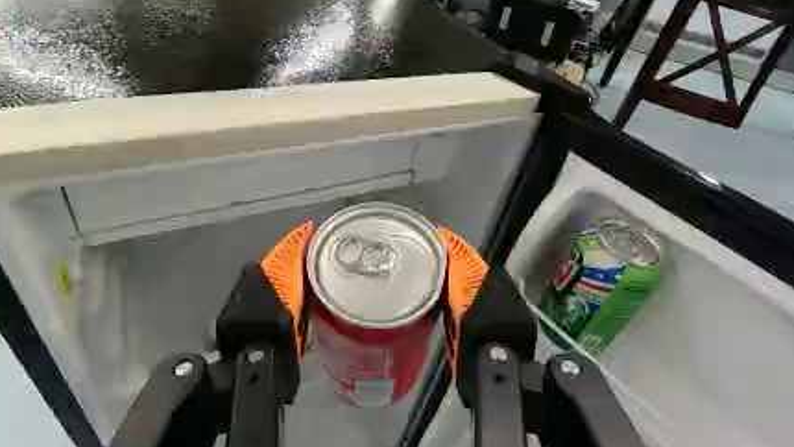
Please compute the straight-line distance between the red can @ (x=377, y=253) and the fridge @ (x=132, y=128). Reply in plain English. Close to 7.6 inches.
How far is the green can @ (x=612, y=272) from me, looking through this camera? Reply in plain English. The green can @ (x=612, y=272) sits about 13.1 inches away.
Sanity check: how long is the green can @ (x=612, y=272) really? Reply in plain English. 4.1 inches.
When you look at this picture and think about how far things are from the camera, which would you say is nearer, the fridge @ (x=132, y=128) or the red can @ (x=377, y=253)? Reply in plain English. The red can is nearer.
